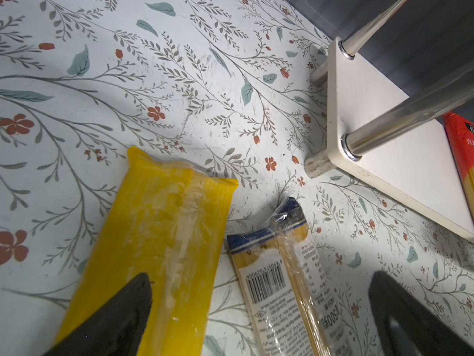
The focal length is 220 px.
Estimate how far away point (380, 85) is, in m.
0.34
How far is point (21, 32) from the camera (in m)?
0.17
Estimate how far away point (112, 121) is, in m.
0.18
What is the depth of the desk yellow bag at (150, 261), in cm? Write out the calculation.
Physical size: about 7.8 cm
Edge pixels: (95, 244), (213, 281)
Apparent size = sqrt((213 - 95)^2 + (281 - 244)^2) = 124 px
Depth = focal length * physical size / apparent size = 220 * 7.8 / 124 = 13.8 cm
